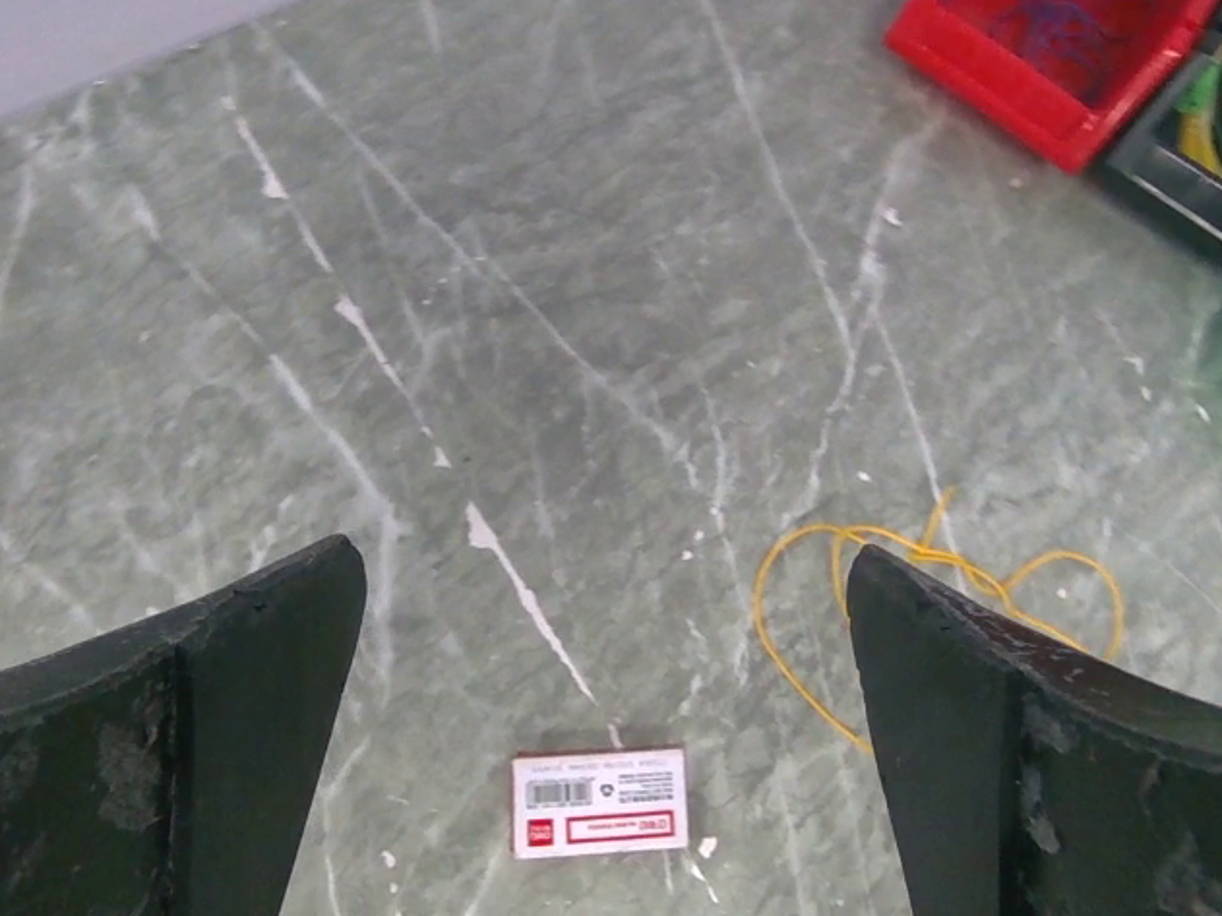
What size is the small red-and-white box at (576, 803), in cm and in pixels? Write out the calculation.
Real size: about 6.8 cm
Opposite edges: (514, 806), (686, 799)
Apparent size = sqrt((686 - 514)^2 + (806 - 799)^2) = 172 px
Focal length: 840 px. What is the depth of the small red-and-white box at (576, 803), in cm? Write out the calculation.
Distance from the camera = focal length * real size / apparent size = 840 * 6.8 / 172 = 33.2 cm
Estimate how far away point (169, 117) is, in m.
0.399
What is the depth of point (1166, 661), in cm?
39.0
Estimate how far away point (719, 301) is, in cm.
40.9
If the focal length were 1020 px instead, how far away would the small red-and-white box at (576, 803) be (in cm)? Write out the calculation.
Distance from the camera = focal length * real size / apparent size = 1020 * 6.8 / 172 = 40.3 cm
